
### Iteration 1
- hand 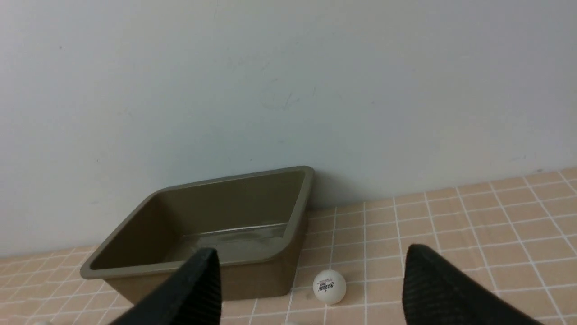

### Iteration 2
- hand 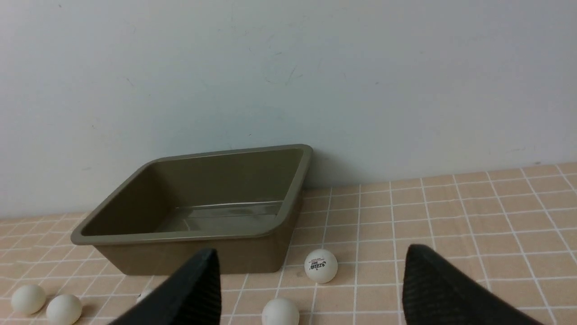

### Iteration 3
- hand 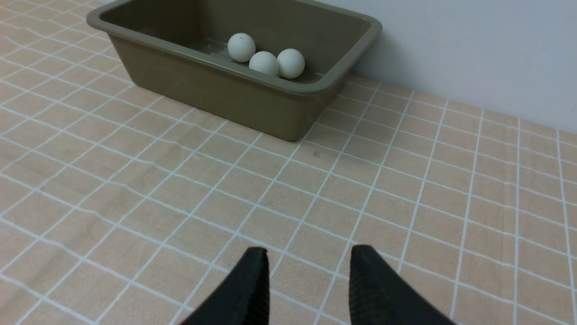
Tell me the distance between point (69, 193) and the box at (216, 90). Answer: approximately 19 centimetres
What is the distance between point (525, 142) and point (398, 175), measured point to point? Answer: approximately 20 centimetres
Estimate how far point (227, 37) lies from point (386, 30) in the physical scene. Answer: approximately 24 centimetres
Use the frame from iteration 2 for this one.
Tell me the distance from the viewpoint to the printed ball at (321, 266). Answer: approximately 48 centimetres
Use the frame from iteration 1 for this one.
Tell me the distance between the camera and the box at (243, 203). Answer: approximately 69 centimetres
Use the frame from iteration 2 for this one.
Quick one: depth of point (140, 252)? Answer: approximately 55 centimetres
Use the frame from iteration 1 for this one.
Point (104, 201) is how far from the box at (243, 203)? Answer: approximately 28 centimetres
